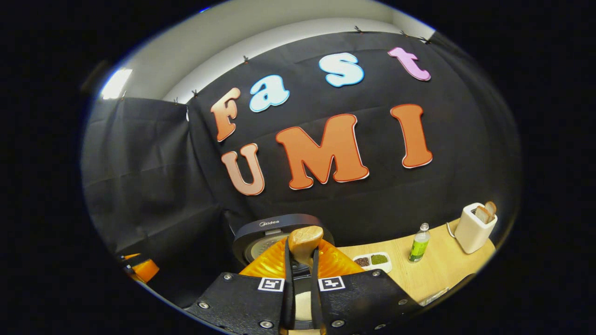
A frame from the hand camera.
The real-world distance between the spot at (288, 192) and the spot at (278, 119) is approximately 402 mm.
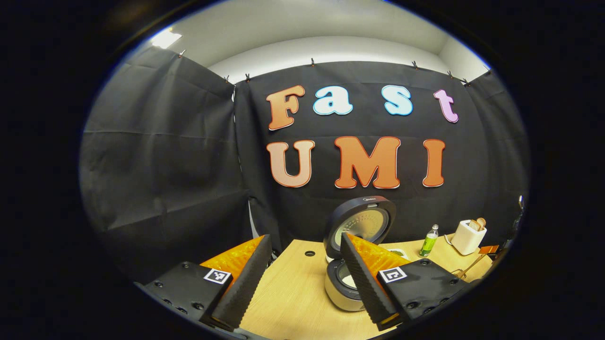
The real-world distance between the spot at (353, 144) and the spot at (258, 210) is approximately 832 mm.
